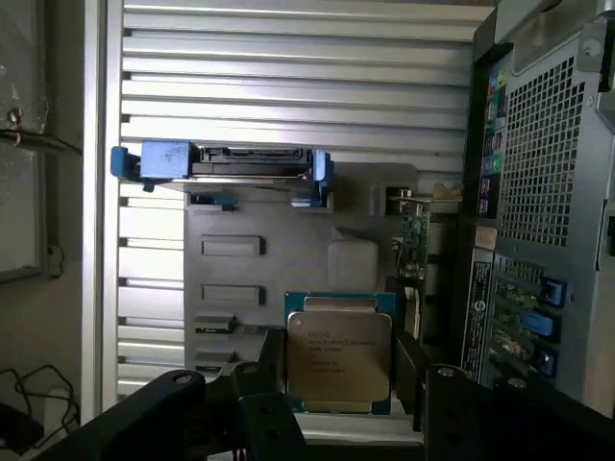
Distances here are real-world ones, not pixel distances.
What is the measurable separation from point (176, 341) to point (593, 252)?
1.127 feet

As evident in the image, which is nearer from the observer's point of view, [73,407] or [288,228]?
[288,228]

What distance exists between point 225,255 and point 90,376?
0.618 ft

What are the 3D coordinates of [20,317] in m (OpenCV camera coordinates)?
(-0.944, 0.272, 1.234)

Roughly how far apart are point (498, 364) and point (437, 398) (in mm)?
273

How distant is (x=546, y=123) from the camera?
0.24 m

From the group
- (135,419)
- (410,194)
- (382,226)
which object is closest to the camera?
(135,419)

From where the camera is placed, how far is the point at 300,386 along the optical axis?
0.458 ft

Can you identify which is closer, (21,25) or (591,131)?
(591,131)

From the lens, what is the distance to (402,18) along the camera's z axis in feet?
1.13

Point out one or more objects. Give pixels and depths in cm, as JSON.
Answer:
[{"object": "cpu", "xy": [338, 354], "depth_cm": 13.8}, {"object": "grey holder", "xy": [289, 241], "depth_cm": 35.5}]

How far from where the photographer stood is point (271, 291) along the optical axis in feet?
1.18

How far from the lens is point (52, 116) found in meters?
1.14

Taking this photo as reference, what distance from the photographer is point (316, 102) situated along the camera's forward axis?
35.4 centimetres

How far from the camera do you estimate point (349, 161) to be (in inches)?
13.86

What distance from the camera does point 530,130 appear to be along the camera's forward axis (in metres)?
0.26

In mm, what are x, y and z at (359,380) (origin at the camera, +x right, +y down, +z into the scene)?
(19, 53, 138)

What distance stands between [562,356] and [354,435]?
229 millimetres
